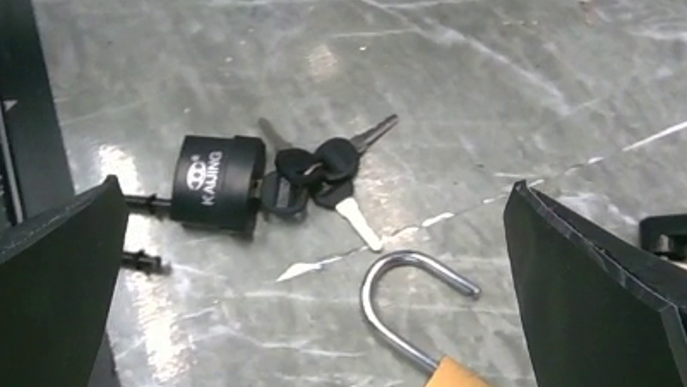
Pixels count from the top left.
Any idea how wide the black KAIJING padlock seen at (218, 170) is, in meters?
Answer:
Looks like 0.049 m.
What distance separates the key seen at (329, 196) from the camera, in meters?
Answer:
That's 0.408 m.
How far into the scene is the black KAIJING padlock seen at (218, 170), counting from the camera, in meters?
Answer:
Maybe 0.392 m.
